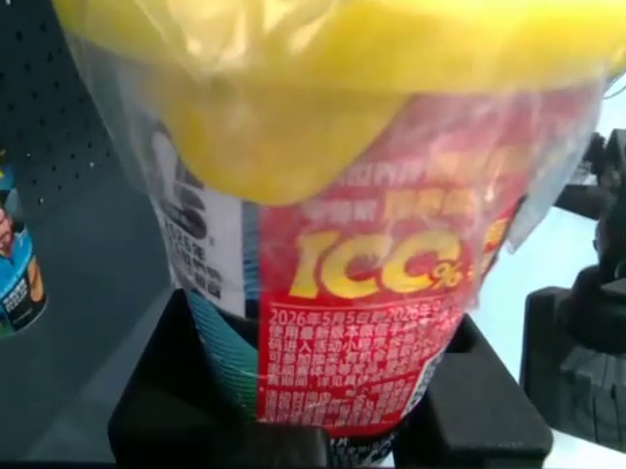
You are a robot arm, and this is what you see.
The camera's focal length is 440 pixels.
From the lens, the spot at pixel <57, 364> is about 31 centimetres away.
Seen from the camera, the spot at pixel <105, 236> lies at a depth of 42 centimetres.
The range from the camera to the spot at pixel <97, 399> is 30 centimetres.
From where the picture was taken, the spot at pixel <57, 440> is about 27 centimetres away.
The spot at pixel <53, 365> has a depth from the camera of 31 centimetres.
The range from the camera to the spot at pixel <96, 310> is 35 centimetres.
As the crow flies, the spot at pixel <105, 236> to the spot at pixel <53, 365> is 14 centimetres.
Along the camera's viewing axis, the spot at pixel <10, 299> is 29 centimetres out.
